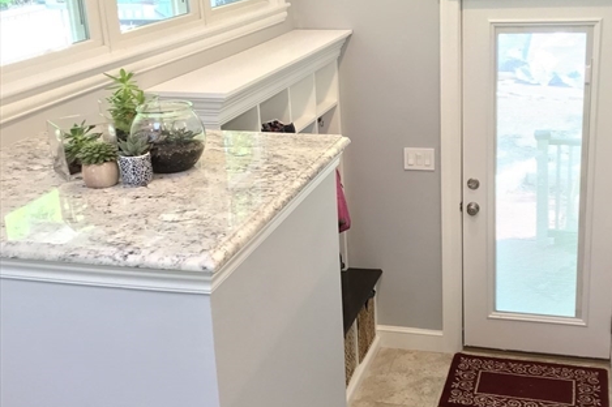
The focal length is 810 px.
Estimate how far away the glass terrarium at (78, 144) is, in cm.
195.6
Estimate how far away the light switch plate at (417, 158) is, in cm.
449.5
